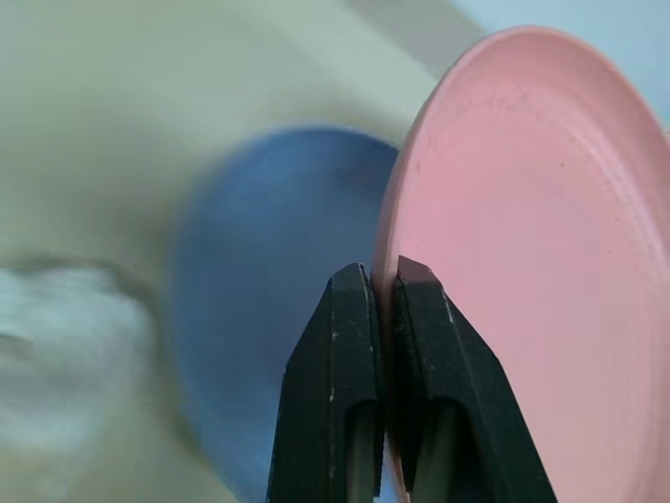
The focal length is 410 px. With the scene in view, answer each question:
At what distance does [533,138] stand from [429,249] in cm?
8.1

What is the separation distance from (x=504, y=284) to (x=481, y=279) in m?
0.01

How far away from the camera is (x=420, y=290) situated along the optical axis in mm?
77

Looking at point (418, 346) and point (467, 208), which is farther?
point (467, 208)

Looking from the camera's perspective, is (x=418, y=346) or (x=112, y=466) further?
(x=112, y=466)

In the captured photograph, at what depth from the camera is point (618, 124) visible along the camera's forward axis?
18.3 cm

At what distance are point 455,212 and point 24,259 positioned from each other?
14.2cm

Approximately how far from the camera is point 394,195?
3.31 inches

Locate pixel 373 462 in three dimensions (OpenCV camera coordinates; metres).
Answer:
(0.006, 0.032, 0.061)

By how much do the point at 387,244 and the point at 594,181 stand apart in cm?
15.6

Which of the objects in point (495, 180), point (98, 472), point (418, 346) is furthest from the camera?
point (495, 180)

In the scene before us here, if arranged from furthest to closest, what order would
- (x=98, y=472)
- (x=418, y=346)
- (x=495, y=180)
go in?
(x=495, y=180) → (x=98, y=472) → (x=418, y=346)

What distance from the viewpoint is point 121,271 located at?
148 mm

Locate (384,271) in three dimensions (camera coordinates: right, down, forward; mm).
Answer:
(10, 4, 81)

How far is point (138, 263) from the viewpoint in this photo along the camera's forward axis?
15.3 cm

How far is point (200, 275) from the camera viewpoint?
0.15 m

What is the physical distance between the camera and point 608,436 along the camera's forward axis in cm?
16.3

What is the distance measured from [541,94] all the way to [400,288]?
5.11 inches

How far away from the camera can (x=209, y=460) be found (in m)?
0.13

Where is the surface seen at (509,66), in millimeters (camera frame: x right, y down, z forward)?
(62, -65, 144)

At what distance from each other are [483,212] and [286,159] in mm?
93

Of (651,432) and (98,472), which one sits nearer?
(98,472)

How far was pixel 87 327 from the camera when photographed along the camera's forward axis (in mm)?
132
